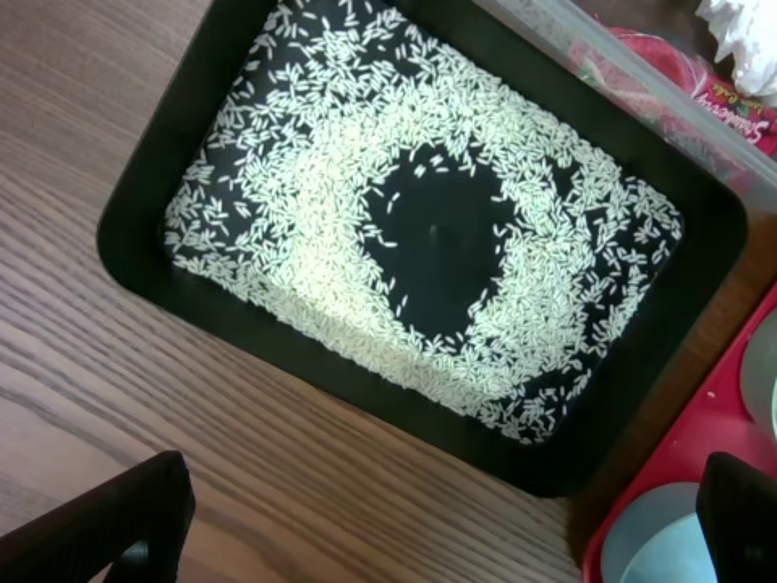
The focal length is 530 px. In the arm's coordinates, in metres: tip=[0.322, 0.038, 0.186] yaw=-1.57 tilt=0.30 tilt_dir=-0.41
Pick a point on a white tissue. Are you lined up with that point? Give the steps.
White tissue: pixel (763, 29)
Going straight down, the gripper lands at: (403, 290)
Offset right in the picture: about 0.170 m
Offset up in the picture: about 0.131 m
Picture right, in the arm's axes = (cos(yaw), sin(yaw)) = (cos(-1.57), sin(-1.57)) = (0.001, -1.000)
Picture up, in the arm's axes = (-sin(yaw), cos(yaw)) = (1.000, 0.001)
Move = offset right * picture right + offset up * picture up = 0.170 * (0.001, -1.000) + 0.131 * (1.000, 0.001) = (0.131, -0.170) m
New position = tip + move = (0.322, 0.038) + (0.131, -0.170) = (0.453, -0.132) m
Distance to move = sqrt(0.131^2 + (-0.170)^2) = 0.215 m
Lined up (within 0.02 m)? 0.215 >= 0.02, so no
